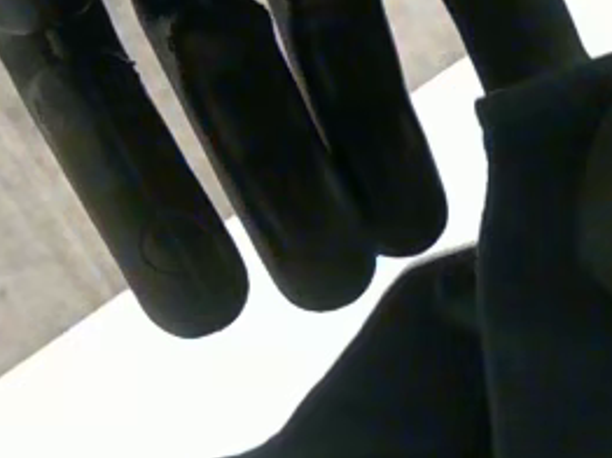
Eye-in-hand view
[request] Estimate the camera's range to the surface at column 15, row 141. (in cm)
[reply] The camera is 59 cm from the surface at column 15, row 141.
[request] Out of the surface at column 134, row 456 and the surface at column 596, row 26, which one is the farther away?
[reply] The farther one is the surface at column 596, row 26.
[request] Range to the surface at column 138, row 323? (in cm)
[reply] 55 cm or so.
[request] what is distance between the surface at column 596, row 26 and the surface at column 19, row 190
(in cm)
[reply] That's roughly 38 cm.
[request] The surface at column 19, row 190 is how far from the camera? (in cm)
[reply] 59 cm or so.
